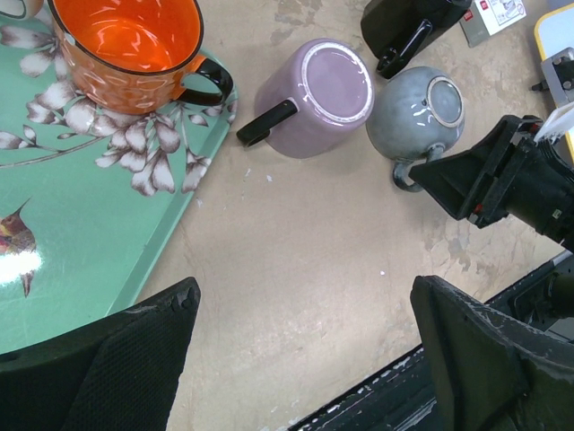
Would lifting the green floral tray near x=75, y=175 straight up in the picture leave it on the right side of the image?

No.

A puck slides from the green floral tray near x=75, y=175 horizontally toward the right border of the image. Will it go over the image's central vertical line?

Yes.

